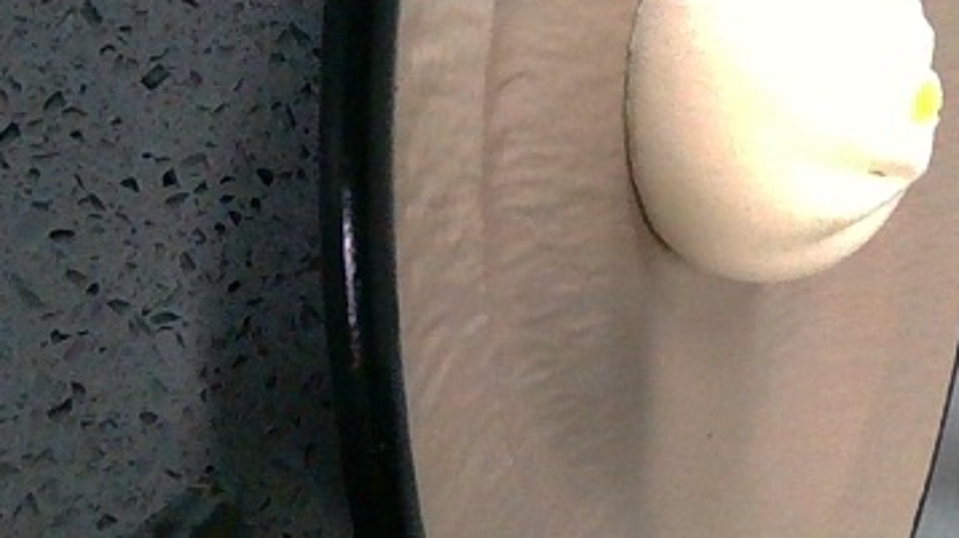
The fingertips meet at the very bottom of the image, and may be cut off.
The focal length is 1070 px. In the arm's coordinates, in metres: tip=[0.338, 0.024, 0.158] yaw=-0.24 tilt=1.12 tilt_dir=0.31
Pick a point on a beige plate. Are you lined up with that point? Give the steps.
Beige plate: pixel (671, 469)
Where the gripper would land if lowered vertically: (198, 448)
Offset right in the image ≈ 0.080 m
Offset up in the image ≈ -0.013 m
Image right, in the arm's axes = (cos(yaw), sin(yaw)) = (cos(-0.24), sin(-0.24)) = (0.971, -0.238)
Image up, in the arm's axes = (-sin(yaw), cos(yaw)) = (0.238, 0.971)
Move = offset right × image right + offset up × image up = 0.080 × (0.971, -0.238) + (-0.013) × (0.238, 0.971) = (0.075, -0.032) m
Target = tip + move = (0.338, 0.024) + (0.075, -0.032) = (0.413, -0.008) m
Distance to move = √(0.075² + (-0.032)²) = 0.082 m
Lined up (within 0.02 m)? 0.082 ≥ 0.02, so no
